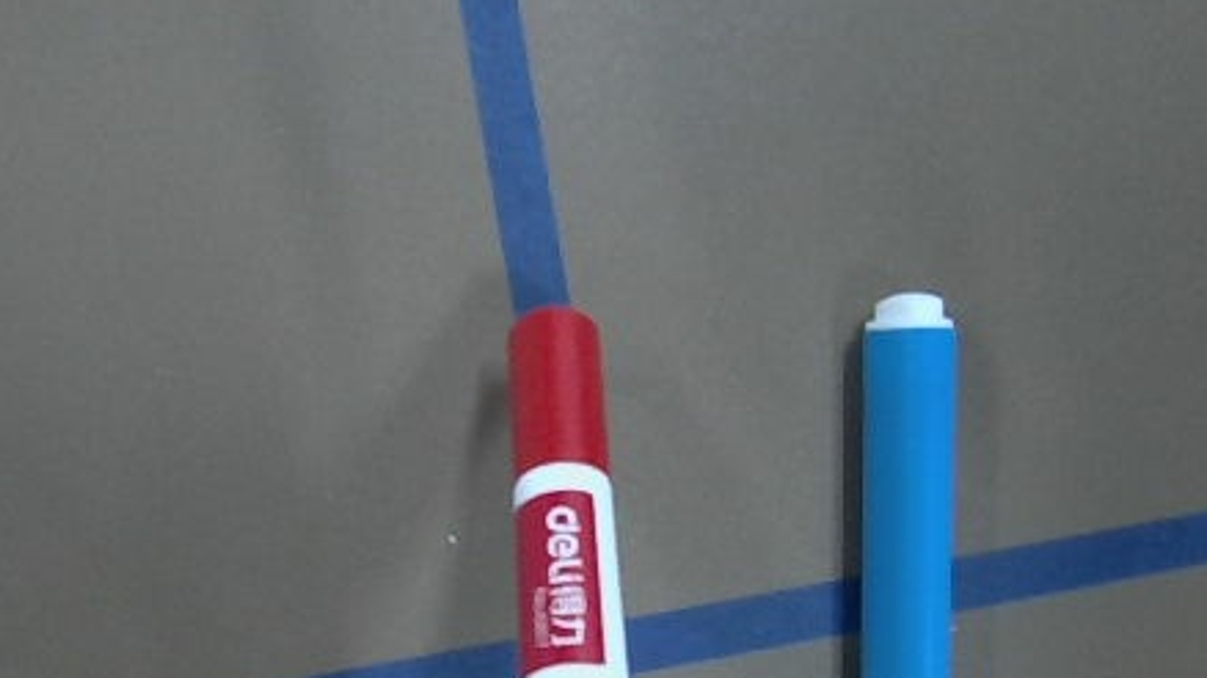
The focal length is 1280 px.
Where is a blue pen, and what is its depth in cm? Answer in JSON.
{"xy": [910, 340], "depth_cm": 21.7}
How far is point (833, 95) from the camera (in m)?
0.226
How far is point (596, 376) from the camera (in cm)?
19.3
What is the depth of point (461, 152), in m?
0.216
